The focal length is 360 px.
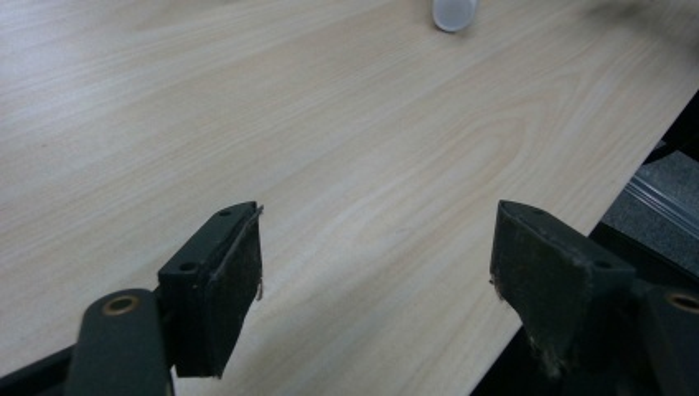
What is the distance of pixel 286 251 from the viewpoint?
0.142 meters

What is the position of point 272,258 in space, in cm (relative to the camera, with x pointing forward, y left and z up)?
(14.0, 3.0, -2.3)

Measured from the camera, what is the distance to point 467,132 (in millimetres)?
196

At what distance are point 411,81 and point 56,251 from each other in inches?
7.44

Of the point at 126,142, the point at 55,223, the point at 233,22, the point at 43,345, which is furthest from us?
the point at 233,22

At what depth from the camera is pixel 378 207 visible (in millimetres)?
161

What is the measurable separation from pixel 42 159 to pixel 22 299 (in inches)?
2.42

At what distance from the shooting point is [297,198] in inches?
6.17

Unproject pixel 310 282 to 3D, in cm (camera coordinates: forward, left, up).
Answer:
(13.7, 1.5, -3.2)

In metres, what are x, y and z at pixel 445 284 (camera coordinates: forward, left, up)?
(0.145, -0.039, -0.035)

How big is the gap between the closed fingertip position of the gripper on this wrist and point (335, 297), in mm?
40

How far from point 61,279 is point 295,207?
0.285 ft

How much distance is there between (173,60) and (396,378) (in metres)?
0.190

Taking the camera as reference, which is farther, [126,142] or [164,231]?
[126,142]

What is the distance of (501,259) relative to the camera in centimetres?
9.3

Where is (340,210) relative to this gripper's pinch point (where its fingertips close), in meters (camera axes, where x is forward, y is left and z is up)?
(0.043, 0.014, 0.002)

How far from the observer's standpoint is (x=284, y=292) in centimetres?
13.3

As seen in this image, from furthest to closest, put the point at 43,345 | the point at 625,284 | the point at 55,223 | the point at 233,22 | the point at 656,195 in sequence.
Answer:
the point at 656,195 → the point at 233,22 → the point at 55,223 → the point at 43,345 → the point at 625,284

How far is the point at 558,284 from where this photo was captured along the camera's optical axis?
7.2 centimetres

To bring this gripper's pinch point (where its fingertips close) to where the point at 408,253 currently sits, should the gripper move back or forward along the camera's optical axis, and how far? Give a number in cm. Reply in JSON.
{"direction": "forward", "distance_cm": 3.7}

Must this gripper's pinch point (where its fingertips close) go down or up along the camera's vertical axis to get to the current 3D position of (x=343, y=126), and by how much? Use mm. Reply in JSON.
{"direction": "up", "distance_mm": 45}

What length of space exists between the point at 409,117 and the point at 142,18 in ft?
0.549

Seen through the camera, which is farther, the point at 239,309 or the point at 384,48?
the point at 384,48

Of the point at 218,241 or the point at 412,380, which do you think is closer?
the point at 218,241

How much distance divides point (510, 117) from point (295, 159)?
12.9 cm

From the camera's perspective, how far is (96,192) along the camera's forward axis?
0.144 metres

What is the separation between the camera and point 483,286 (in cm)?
14.7
